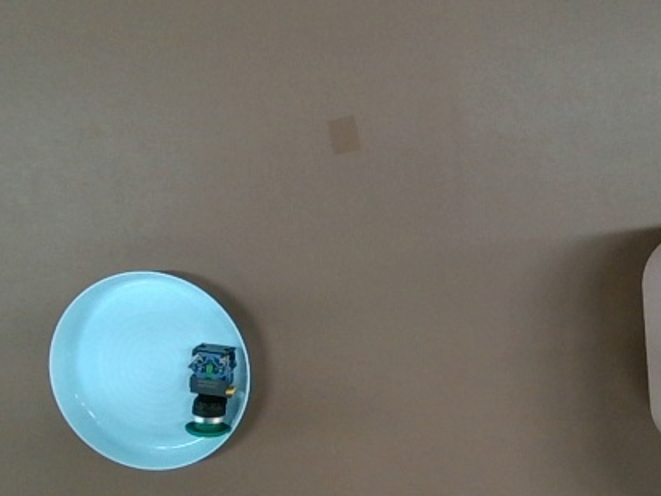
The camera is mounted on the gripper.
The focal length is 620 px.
**Question:** Compared to 30 centimeters, is the light blue plate at (127, 335) wider?
**Answer:** no

**Question:** For this image, determine the depth of the light blue plate at (127, 335). [centimeters]
**Answer:** 57.0 centimeters

